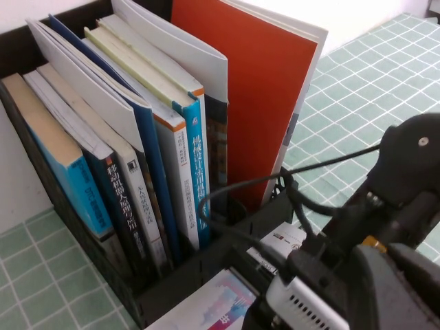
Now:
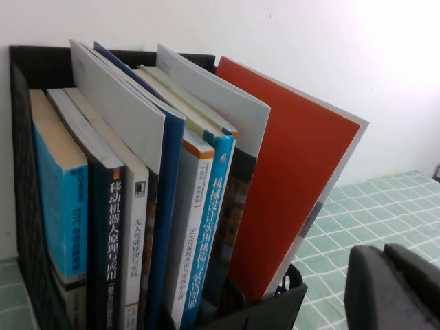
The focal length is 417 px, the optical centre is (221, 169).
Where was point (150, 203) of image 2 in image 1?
[145, 173]
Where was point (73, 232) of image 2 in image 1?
[91, 204]
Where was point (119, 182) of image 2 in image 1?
[113, 165]
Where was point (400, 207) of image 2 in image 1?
[389, 62]
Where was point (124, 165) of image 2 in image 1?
[113, 151]
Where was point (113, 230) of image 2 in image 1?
[122, 198]
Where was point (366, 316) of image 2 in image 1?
on the gripper
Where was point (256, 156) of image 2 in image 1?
[226, 100]
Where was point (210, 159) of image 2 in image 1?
[183, 128]
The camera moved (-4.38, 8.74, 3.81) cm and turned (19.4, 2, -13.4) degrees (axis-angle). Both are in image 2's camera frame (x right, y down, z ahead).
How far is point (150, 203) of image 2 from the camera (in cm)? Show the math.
Same point in image 1: (145, 173)
Lens distortion: small
Without the rotation = (145, 173) rotated by (-19.4, -2, 13.4) degrees = (109, 298)
Disparity in y = 298 - 203 = 95 px
Pixels from centre = 298 - 169 = 129 px
Depth = (focal length * move down - pixels from centre * move ahead) / disparity = (417 * 8.74 - 129 * 3.81) / 95 = (3644.58 - 491.49) / 95 = 3153.09 / 95 = 33.2 cm
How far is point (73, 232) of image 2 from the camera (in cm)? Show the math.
Same point in image 1: (91, 204)
Lens distortion: small
Without the rotation = (91, 204) rotated by (-19.4, -2, 13.4) degrees = (41, 319)
Disparity in y = 319 - 232 = 87 px
Pixels from centre = 319 - 169 = 150 px
Depth = (focal length * move down - pixels from centre * move ahead) / disparity = (417 * 8.74 - 150 * 3.81) / 87 = (3644.58 - 571.5) / 87 = 3073.08 / 87 = 35.3 cm
